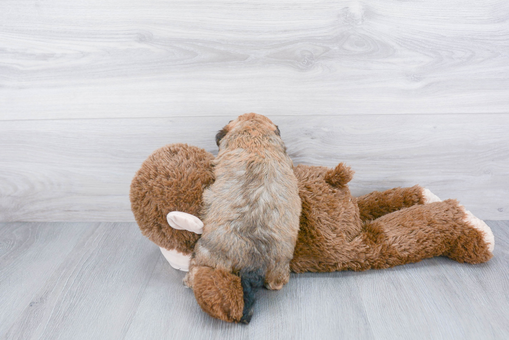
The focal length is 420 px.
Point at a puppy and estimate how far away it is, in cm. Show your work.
Pixel: (249, 208)
Endpoints: (243, 320), (254, 113)
Apparent span = √((254 − 243)² + (320 − 113)²) = 207 px
Actual span ≈ 26.4 cm
Distance from the camera = focal length × actual span ÷ apparent span = 420 × 26.4 ÷ 207 = 53.6 cm
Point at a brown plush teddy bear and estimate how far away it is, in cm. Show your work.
Pixel: (319, 224)
Endpoints: (132, 211), (493, 240)
Apparent span = √((493 − 132)² + (240 − 211)²) = 362 px
Actual span ≈ 51.0 cm
Distance from the camera = focal length × actual span ÷ apparent span = 420 × 51.0 ÷ 362 = 59.2 cm
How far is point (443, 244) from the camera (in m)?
0.596
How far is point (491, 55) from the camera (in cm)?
63.2
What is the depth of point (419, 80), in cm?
64.2
